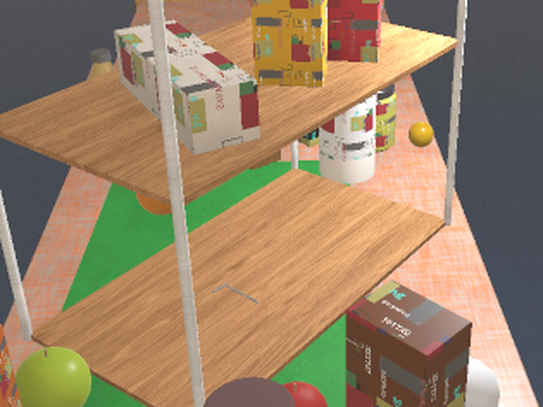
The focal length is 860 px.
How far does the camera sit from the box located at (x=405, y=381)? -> 0.752 metres
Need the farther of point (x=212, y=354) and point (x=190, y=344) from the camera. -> point (x=212, y=354)
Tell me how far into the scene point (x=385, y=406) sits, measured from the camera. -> 0.789 metres
